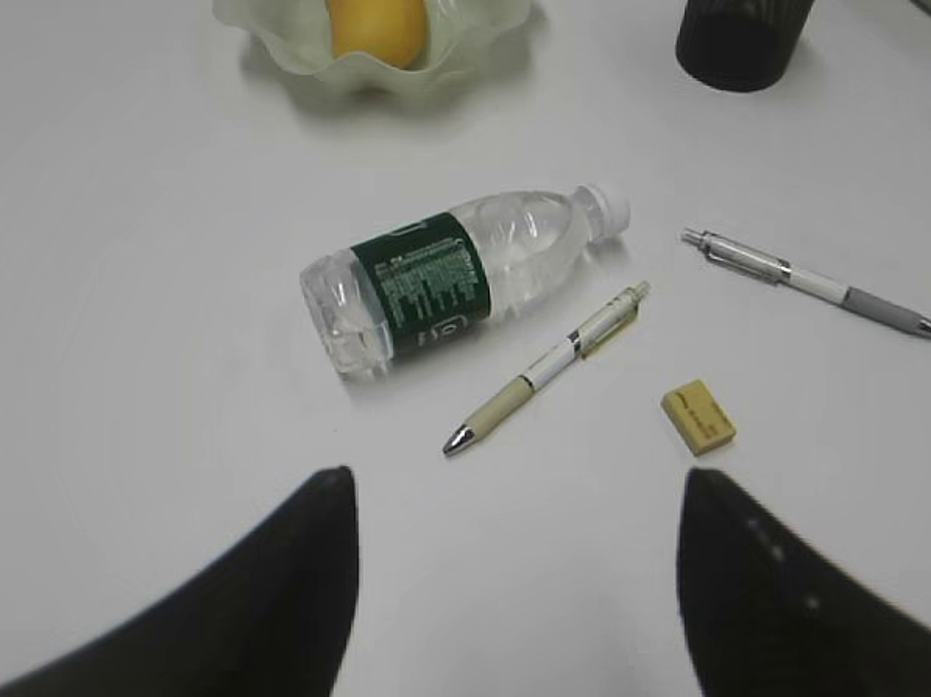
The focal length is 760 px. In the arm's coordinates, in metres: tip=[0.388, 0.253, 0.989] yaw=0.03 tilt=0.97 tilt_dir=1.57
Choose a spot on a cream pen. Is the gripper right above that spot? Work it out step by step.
Cream pen: at (546, 370)
Where the gripper would land: below the image
Offset right in the image ≈ 0.030 m
Offset up in the image ≈ 0.158 m
Image right, in the arm's axes = (cos(yaw), sin(yaw)) = (cos(0.03), sin(0.03)) = (1.000, 0.030)
Image up, in the arm's axes = (-sin(yaw), cos(yaw)) = (-0.030, 1.000)
Move = offset right × image right + offset up × image up = 0.030 × (1.000, 0.030) + 0.158 × (-0.030, 1.000) = (0.025, 0.159) m
Goal = tip + move = (0.388, 0.253) + (0.025, 0.159) = (0.413, 0.412) m
Length of the move = √(0.025² + 0.159²) = 0.161 m
Lined up (within 0.02 m)? 0.161 ≥ 0.02, so no
